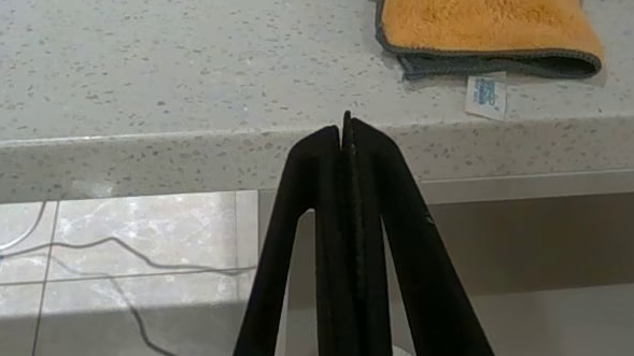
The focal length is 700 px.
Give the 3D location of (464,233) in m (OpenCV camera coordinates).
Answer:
(0.166, 0.063, 0.785)

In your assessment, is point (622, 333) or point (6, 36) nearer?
point (6, 36)

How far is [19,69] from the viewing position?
34.2 centimetres

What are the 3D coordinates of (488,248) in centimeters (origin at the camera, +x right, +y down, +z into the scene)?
(19.0, 7.9, 77.3)

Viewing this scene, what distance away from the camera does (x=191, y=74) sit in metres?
0.346

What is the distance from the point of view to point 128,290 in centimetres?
131.4

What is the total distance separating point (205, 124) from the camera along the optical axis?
0.318 m

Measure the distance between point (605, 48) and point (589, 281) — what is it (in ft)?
1.454

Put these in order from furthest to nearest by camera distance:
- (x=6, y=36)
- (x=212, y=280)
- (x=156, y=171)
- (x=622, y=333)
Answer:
(x=212, y=280) → (x=622, y=333) → (x=6, y=36) → (x=156, y=171)

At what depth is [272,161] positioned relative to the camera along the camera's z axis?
0.321m

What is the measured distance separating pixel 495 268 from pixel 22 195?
0.563 meters

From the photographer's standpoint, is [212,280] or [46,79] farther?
[212,280]

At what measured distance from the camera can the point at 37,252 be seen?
1360 millimetres

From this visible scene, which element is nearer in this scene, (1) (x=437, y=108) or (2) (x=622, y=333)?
(1) (x=437, y=108)

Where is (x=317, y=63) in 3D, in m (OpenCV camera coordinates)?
(-0.001, -0.060, 0.357)

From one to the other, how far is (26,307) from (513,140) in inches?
46.21

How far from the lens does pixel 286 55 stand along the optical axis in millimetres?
362

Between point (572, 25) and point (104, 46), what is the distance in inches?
9.81

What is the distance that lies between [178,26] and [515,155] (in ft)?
0.633

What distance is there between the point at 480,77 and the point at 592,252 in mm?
504

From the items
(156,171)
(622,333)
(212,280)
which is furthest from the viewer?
(212,280)

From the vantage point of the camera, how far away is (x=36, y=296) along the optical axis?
1.293 meters

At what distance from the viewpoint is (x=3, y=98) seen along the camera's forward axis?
1.064 feet
